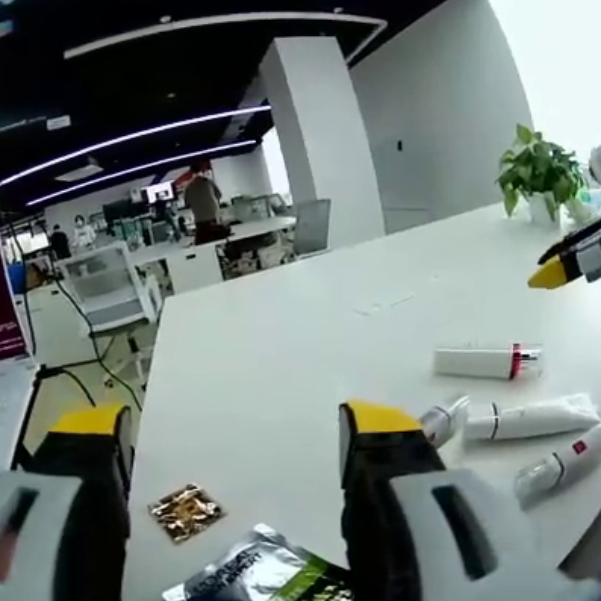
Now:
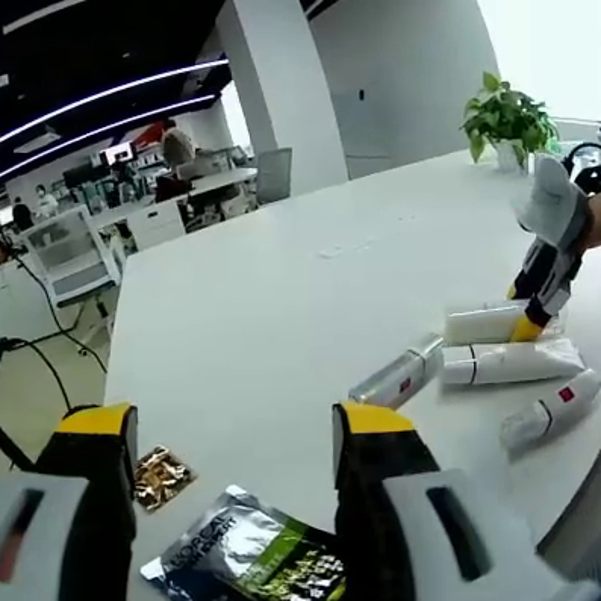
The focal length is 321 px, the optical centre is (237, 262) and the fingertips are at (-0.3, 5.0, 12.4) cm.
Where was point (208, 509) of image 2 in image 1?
[235, 543]
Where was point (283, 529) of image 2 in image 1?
[306, 565]
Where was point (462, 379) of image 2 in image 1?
[484, 434]
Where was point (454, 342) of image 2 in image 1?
[479, 399]
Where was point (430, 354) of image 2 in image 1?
[455, 411]
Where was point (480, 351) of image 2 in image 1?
[502, 408]
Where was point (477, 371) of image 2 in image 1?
[498, 427]
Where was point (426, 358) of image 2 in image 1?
[451, 414]
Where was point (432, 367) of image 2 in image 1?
[456, 423]
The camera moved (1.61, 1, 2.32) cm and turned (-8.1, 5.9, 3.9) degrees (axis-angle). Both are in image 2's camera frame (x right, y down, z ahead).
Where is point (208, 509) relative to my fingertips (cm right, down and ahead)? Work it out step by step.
Same point in image 1: (235, 543)
Lens distortion: too large to triangulate
Estimated depth ≈ 21.4 cm
Right of the camera ≈ -2.5 cm
Down from the camera ≈ 21.1 cm
Offset = (right, down, depth) - fingertips = (-2.5, 21.1, 21.4) - (-0.3, 5.0, 12.4) = (-2.2, 16.1, 9.0) cm
Between the fingers? no
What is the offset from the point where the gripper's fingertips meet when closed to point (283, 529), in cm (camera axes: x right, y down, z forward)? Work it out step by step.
Same point in image 1: (306, 565)
Lens distortion: too large to triangulate
Estimated depth ≈ 18.1 cm
Right of the camera ≈ 3.6 cm
Down from the camera ≈ 20.5 cm
Offset = (right, down, depth) - fingertips = (3.6, 20.5, 18.1) - (-0.3, 5.0, 12.4) = (3.9, 15.5, 5.7) cm
Between the fingers? no
